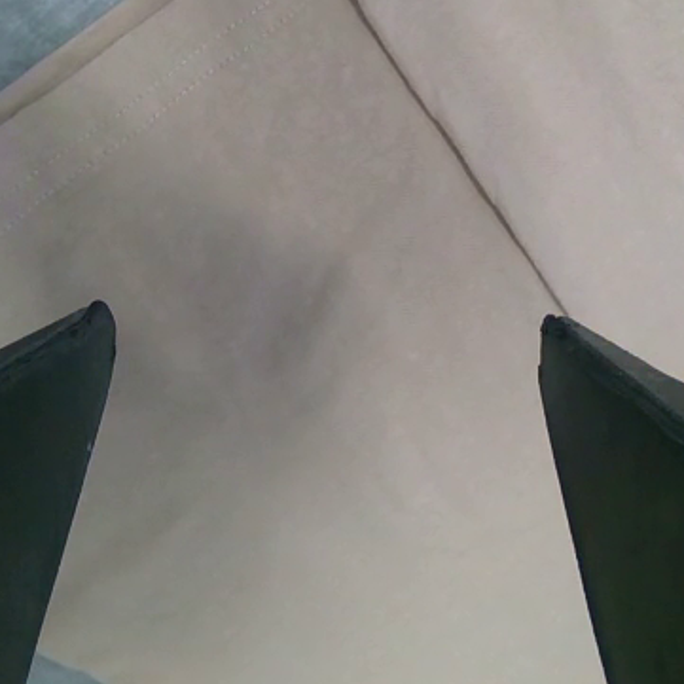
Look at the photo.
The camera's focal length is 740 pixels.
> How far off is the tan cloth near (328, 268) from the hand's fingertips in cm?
roughly 9.5 centimetres
